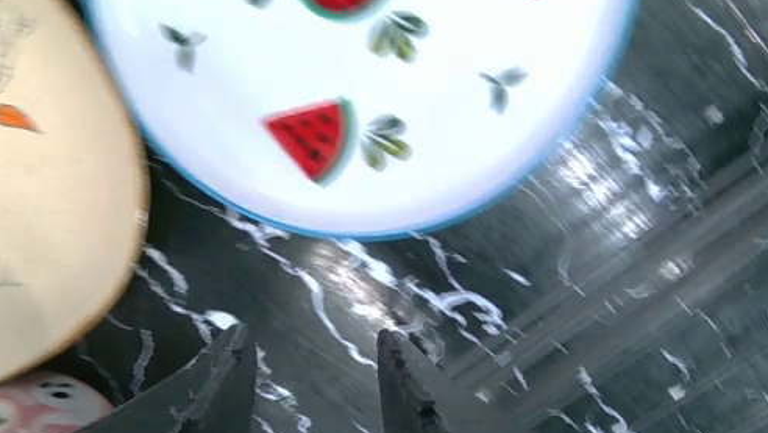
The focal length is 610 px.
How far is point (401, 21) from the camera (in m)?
0.239
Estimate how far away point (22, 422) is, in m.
0.251
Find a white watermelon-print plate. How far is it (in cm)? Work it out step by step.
Position in the image: (352, 55)
Endpoints: (110, 58), (612, 58)
Size in pixels = 612 − 110 = 502 px
Actual size ≈ 19.2 cm
Depth = focal length × actual size / size in pixels = 610 × 19.2 / 502 = 23.3 cm
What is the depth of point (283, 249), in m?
0.276
